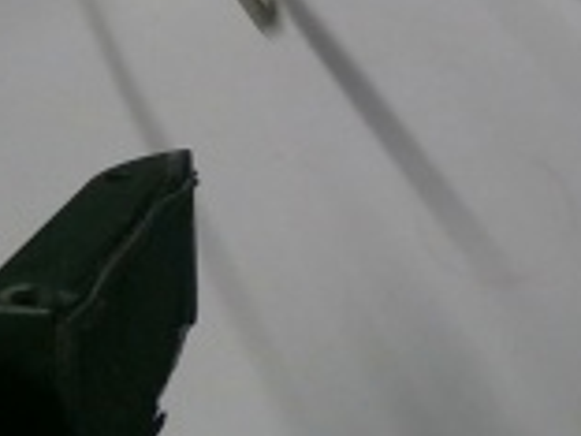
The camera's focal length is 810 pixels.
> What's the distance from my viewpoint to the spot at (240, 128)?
~231 millimetres
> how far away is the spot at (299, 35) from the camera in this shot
~246 millimetres
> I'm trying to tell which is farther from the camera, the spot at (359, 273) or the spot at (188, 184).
the spot at (359, 273)
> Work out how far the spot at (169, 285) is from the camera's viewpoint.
~89 millimetres
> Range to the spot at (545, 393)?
~175 millimetres
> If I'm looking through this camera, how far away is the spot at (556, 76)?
~219 millimetres
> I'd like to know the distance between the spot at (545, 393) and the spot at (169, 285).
~114 millimetres
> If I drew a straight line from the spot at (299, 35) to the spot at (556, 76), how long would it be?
~78 millimetres
